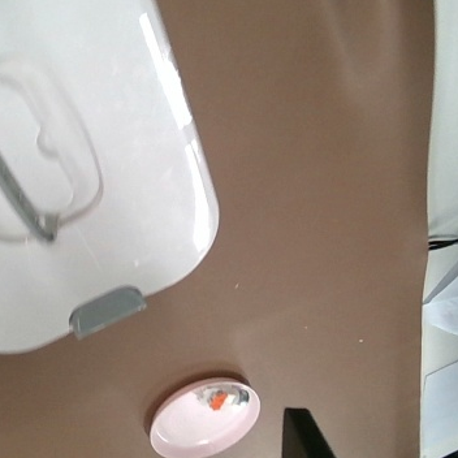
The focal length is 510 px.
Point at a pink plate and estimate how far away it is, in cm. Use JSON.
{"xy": [215, 411], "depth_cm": 79.6}
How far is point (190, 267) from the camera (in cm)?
42.6
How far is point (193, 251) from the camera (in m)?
0.418
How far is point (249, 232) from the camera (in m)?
0.628
